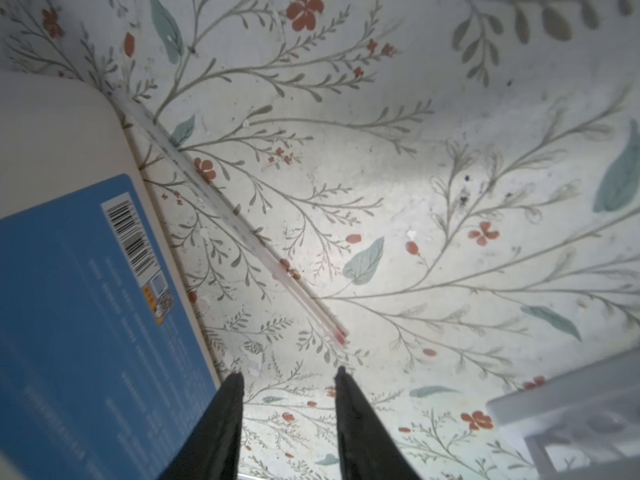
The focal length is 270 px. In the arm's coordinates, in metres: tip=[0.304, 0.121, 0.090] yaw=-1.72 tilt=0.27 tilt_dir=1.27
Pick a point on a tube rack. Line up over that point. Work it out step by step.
Tube rack: pixel (592, 407)
Going straight down, the gripper lands at: (321, 266)
Error right in the image ≈ 0.149 m
Error up in the image ≈ -0.052 m
Image right, in the arm's axes = (cos(yaw), sin(yaw)) = (cos(-1.72), sin(-1.72)) = (-0.149, -0.989)
Image up, in the arm's axes = (-sin(yaw), cos(yaw)) = (0.989, -0.149)
Move = error right × image right + error up × image up = 0.149 × (-0.149, -0.989) + (-0.052) × (0.989, -0.149) = (-0.074, -0.140) m
Goal = tip + move = (0.304, 0.121) + (-0.074, -0.140) = (0.230, -0.019) m
Distance to move = √((-0.074)² + (-0.140)²) = 0.158 m
Lined up to begin with (within 0.02 m)? 0.158 ≥ 0.02, so no
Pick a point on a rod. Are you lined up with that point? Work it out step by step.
Rod: pixel (235, 219)
Going straight down, the gripper lands at: (321, 266)
Error right in the image ≈ -0.055 m
Error up in the image ≈ 0.024 m
Image right, in the arm's axes = (cos(yaw), sin(yaw)) = (cos(-1.72), sin(-1.72)) = (-0.149, -0.989)
Image up, in the arm's axes = (-sin(yaw), cos(yaw)) = (0.989, -0.149)
Move = error right × image right + error up × image up = -0.055 × (-0.149, -0.989) + 0.024 × (0.989, -0.149) = (0.032, 0.051) m
Goal = tip + move = (0.304, 0.121) + (0.032, 0.051) = (0.336, 0.172) m
Distance to move = √(0.032² + 0.051²) = 0.060 m
Lined up (within 0.02 m)? 0.060 ≥ 0.02, so no
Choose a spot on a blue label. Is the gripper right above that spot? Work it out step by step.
Blue label: pixel (44, 312)
Going straight down, the gripper lands at: (321, 266)
Error right in the image ≈ -0.095 m
Error up in the image ≈ 0.016 m, ignoring height (the point only appears below the landing spot because of the viewpoint)
Image right, in the arm's axes = (cos(yaw), sin(yaw)) = (cos(-1.72), sin(-1.72)) = (-0.149, -0.989)
Image up, in the arm's axes = (-sin(yaw), cos(yaw)) = (0.989, -0.149)
Move = error right × image right + error up × image up = -0.095 × (-0.149, -0.989) + 0.016 × (0.989, -0.149) = (0.030, 0.092) m
Goal = tip + move = (0.304, 0.121) + (0.030, 0.092) = (0.334, 0.213) m
Distance to move = √(0.030² + 0.092²) = 0.097 m
Lined up (within 0.02 m)? 0.097 ≥ 0.02, so no
